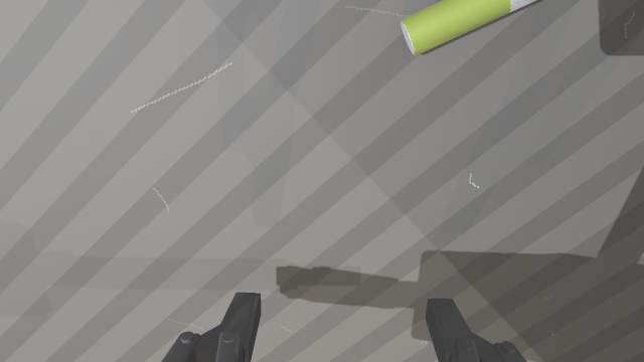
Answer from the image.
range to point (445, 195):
0.194 m
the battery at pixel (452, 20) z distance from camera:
0.154 m
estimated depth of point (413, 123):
0.182 m
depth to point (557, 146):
0.185 m
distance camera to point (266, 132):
0.185 m
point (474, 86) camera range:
0.176 m
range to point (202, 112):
0.183 m
